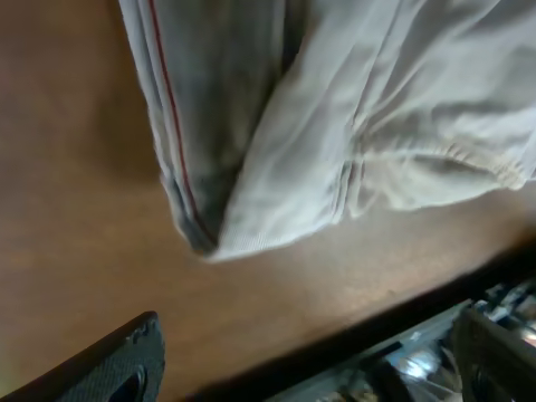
Query: Guess how far the grey garment at (448,99) is from the lens. Measure in inches. Reply in plain English.
Result: Its depth is about 5.4 in.
Query: Report the horizontal and vertical correction that brings the gripper in line with the grey garment at (448,99). Measure in inches. Reply in plain English.
Result: Adjust 2.1 in right and 1.8 in up.
